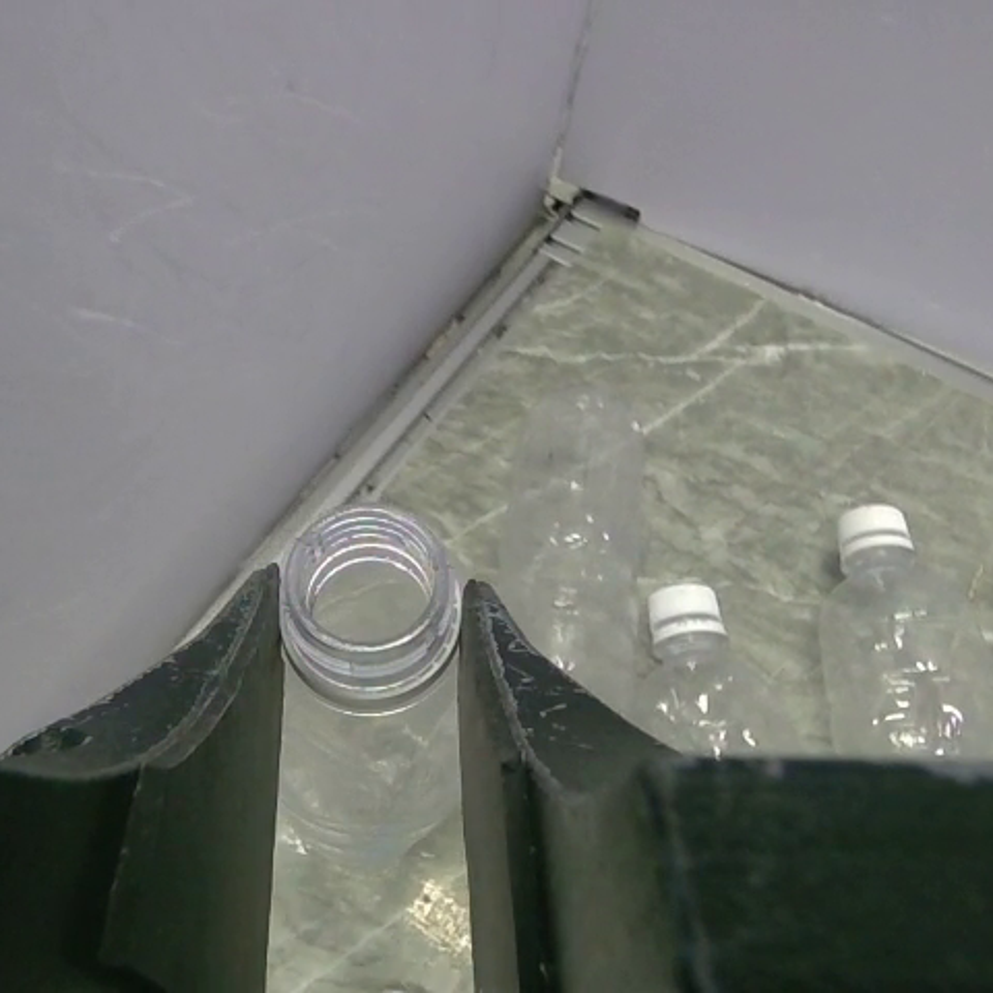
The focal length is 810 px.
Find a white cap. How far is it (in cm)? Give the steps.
Position in the image: (681, 609)
Endpoints: (650, 616), (718, 606)
Size in pixels = sqrt((718 - 650)^2 + (616 - 606)^2) = 69 px
Real size ≈ 2.9 cm
Depth = focal length * real size / size in pixels = 810 * 2.9 / 69 = 34.0 cm
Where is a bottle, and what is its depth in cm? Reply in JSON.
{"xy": [907, 663], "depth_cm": 32.8}
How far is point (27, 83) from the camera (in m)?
0.19
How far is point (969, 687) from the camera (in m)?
0.32
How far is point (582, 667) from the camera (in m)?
0.33
